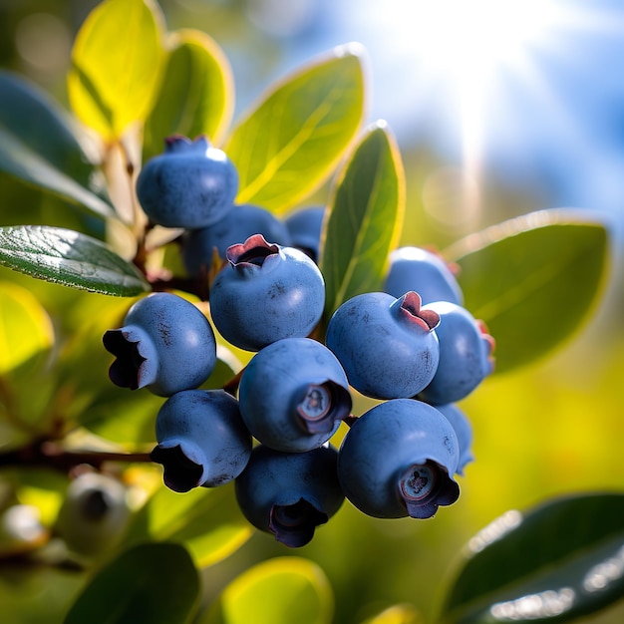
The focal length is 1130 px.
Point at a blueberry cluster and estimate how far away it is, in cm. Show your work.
Location: (295, 364)
Opposite edges: (137, 193), (454, 501)
Size in the image = √((454 − 137)² + (501 − 193)²) = 442 px
Real size ≈ 5.3 cm
Distance = focal length × real size ÷ size in the image = 1130 × 5.3 ÷ 442 = 13.5 cm
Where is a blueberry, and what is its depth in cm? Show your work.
Location: (400, 461)
Opposite edges: (344, 491), (454, 431)
Size in the image = √((454 − 344)² + (491 − 431)²) = 125 px
Real size ≈ 1.5 cm
Distance = focal length × real size ÷ size in the image = 1130 × 1.5 ÷ 125 = 13.6 cm
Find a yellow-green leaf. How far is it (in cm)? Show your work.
Location: (364, 219)
Opposite edges: (328, 317), (384, 122)
Size in the image = √((384 − 328)² + (317 − 122)²) = 203 px
Real size ≈ 2.8 cm
Distance = focal length × real size ÷ size in the image = 1130 × 2.8 ÷ 203 = 15.6 cm
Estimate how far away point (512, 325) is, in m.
0.183
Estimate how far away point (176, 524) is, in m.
0.182
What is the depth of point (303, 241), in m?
0.166
